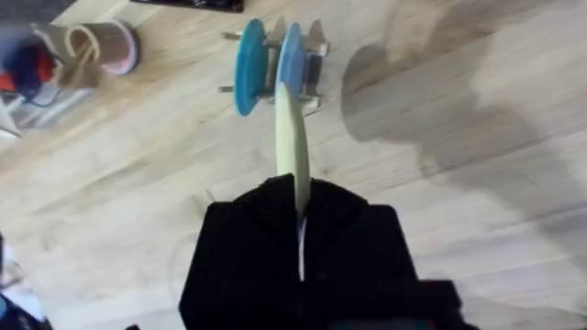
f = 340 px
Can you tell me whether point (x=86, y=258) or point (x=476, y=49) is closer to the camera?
point (x=476, y=49)
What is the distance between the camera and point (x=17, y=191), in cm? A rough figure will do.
71
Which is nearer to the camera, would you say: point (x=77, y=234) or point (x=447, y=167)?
point (x=447, y=167)
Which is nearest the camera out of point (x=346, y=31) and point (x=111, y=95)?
point (x=346, y=31)
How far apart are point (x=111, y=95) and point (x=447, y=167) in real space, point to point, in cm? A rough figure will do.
53
